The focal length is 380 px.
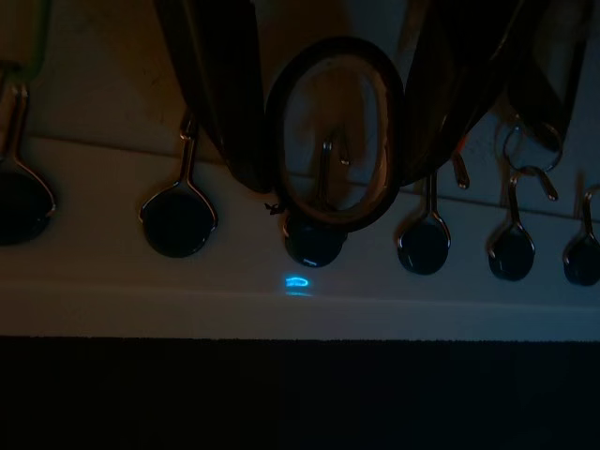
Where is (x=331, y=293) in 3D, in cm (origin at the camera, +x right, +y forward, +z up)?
(1.1, 12.9, -2.5)

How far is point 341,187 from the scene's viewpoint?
113mm

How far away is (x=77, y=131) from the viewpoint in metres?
0.104

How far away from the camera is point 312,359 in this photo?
12.9 cm

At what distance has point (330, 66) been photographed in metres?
0.098

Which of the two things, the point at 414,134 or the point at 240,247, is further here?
the point at 240,247

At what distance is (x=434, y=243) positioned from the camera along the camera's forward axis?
135 millimetres

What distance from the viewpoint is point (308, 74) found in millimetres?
92

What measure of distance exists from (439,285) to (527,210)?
0.158 feet

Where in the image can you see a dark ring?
[334, 130]

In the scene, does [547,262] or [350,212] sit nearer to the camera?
[350,212]

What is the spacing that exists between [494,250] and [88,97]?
0.146 metres

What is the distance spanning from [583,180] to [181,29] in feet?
0.528

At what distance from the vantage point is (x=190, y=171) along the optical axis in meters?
0.111

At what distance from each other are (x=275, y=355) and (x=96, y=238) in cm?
6.6

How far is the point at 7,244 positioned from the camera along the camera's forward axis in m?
0.101

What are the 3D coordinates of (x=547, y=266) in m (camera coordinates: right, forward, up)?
(0.101, 0.154, -0.019)
